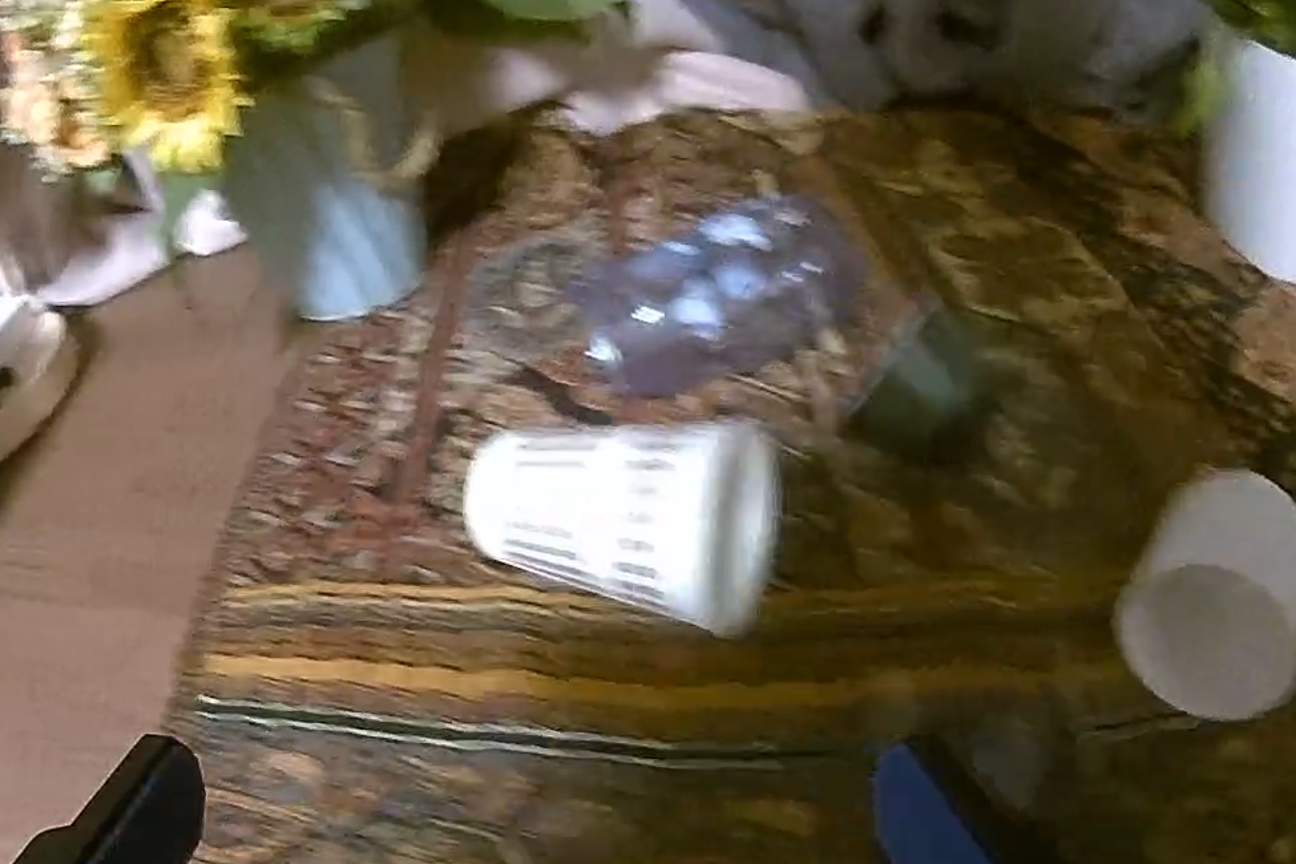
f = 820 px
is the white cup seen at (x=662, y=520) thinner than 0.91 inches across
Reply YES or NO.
NO
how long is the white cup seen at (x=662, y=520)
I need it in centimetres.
11.3 centimetres
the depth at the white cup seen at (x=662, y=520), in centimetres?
24.8 centimetres
